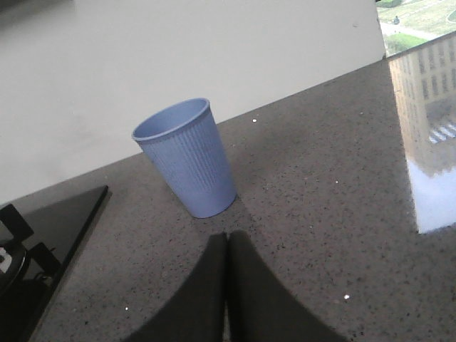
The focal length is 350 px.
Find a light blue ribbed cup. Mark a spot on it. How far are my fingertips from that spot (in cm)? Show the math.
Where the fingertips would meet: at (232, 258), depth: about 11.7 cm
Light blue ribbed cup: at (179, 138), depth: about 30.8 cm
Forward = object depth - fingertip depth = 30.8 - 11.7 = 19.1 cm
Right of the fingertips: about -4.6 cm
Down from the fingertips: about -5.4 cm
Total distance = sqrt(forward^2 + right^2 + down^2) = sqrt(19.1^2 + (-4.6)^2 + (-5.4)^2) = 20.4 cm
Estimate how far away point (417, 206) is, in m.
0.271
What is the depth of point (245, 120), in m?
0.554
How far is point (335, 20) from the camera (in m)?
0.530
